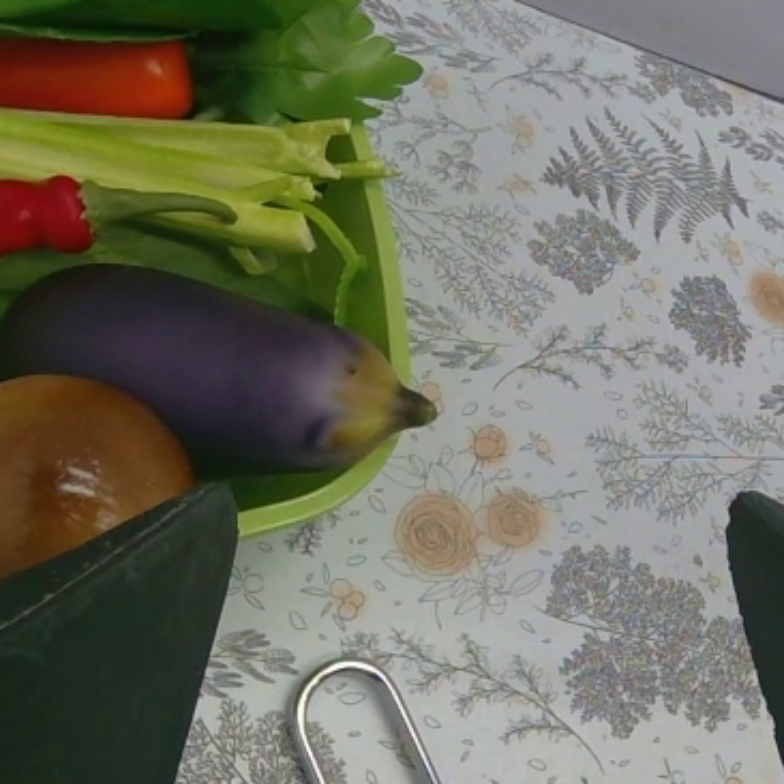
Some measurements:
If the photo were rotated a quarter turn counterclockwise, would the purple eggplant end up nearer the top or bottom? Bottom.
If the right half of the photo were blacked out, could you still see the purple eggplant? Yes.
